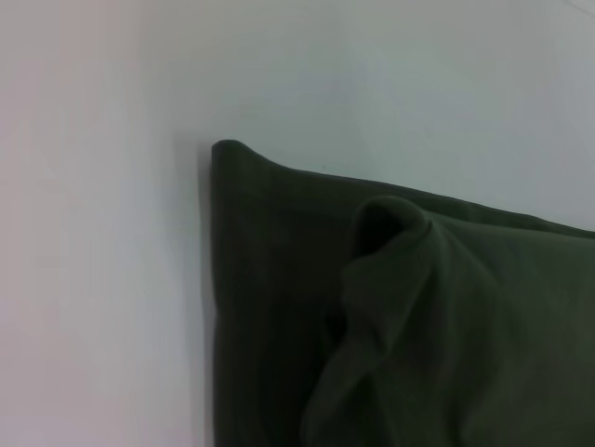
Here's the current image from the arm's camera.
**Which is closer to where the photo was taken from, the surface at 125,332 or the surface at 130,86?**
the surface at 125,332

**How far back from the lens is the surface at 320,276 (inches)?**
8.6 inches

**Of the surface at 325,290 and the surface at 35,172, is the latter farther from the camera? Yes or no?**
no

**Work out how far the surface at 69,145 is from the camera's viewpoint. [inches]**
7.3 inches

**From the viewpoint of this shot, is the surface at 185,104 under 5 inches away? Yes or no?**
no

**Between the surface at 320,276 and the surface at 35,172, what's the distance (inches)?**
4.2 inches

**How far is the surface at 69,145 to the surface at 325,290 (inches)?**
4.1 inches

